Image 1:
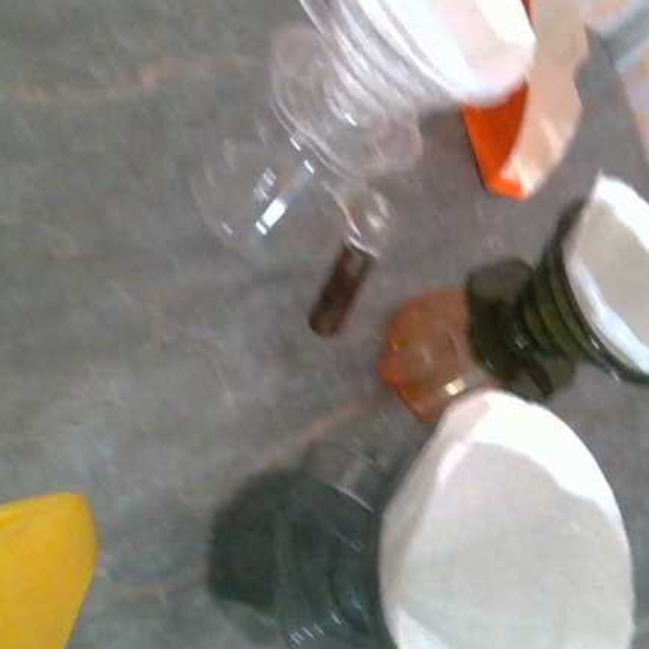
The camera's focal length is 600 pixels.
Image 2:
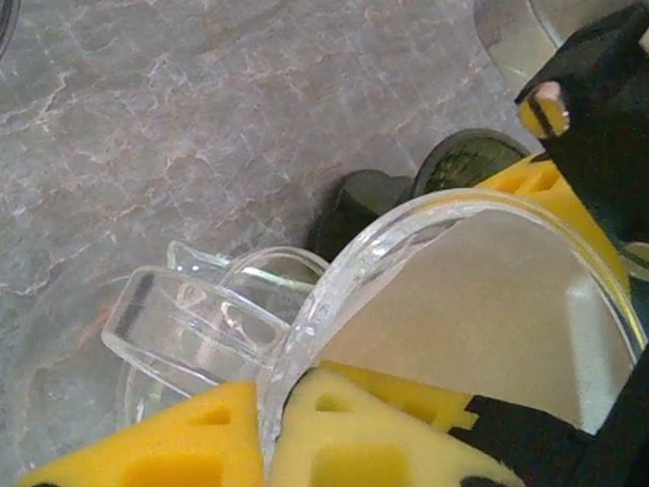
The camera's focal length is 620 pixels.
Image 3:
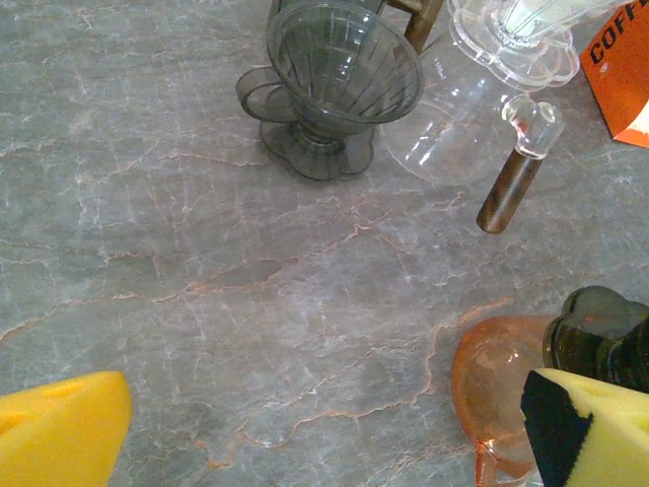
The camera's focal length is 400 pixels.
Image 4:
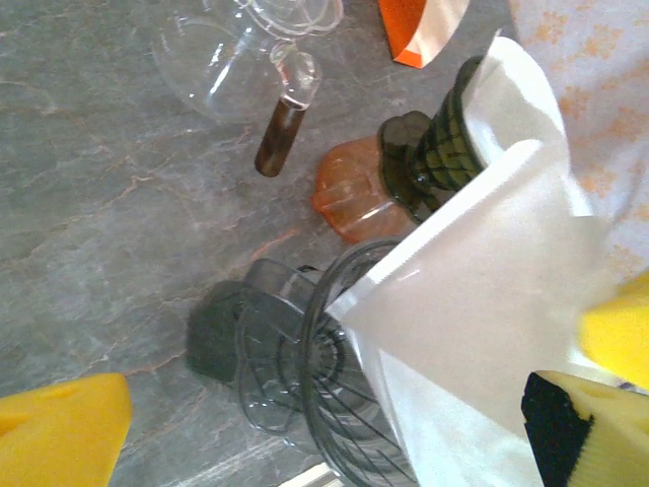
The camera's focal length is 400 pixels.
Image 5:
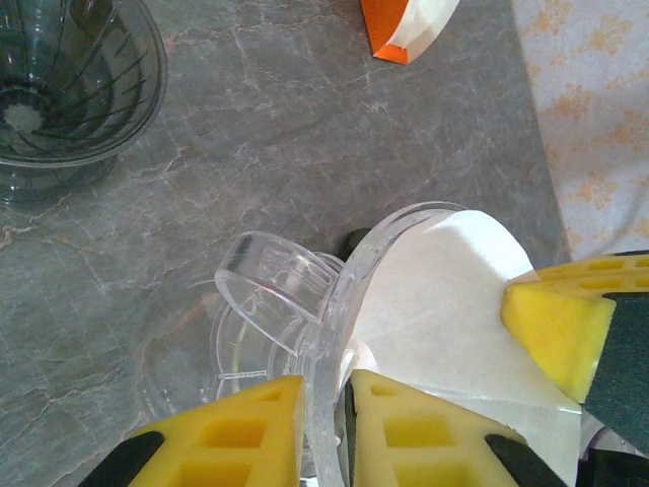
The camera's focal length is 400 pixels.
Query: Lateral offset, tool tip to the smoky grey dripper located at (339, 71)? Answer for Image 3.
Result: right 1.0 cm
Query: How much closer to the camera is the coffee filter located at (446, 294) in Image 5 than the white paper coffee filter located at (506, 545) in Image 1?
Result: 4.9 cm
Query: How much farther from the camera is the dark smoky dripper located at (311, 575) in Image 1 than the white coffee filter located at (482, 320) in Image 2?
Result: 9.9 cm
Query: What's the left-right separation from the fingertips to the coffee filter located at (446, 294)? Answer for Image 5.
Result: right 4.3 cm
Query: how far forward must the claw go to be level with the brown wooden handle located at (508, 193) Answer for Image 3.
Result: ~19.4 cm
